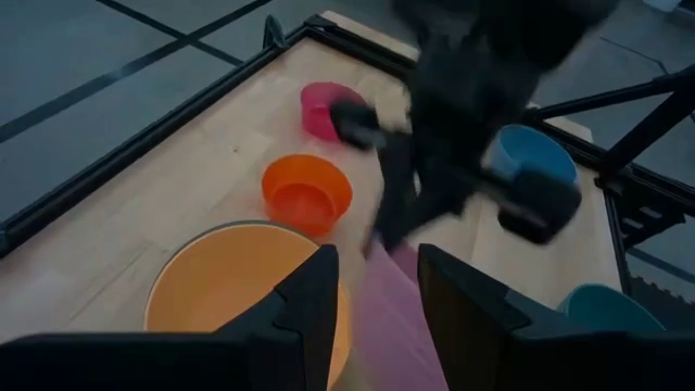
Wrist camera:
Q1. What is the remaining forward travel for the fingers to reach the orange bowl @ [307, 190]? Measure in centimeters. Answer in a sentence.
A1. The approach-axis offset between the TCP and the orange bowl @ [307, 190] is 38.5 centimeters.

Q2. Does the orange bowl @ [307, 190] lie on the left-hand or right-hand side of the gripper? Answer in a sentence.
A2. Relative to my fingers, the orange bowl @ [307, 190] is on my left.

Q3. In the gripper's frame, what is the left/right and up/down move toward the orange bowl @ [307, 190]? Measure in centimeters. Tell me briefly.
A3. It's 7.2 centimeters left and 10.7 centimeters down.

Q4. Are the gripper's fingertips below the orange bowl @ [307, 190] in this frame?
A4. Yes.

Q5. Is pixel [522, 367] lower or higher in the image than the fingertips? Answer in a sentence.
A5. In the image, pixel [522, 367] appears lower than the fingertips.

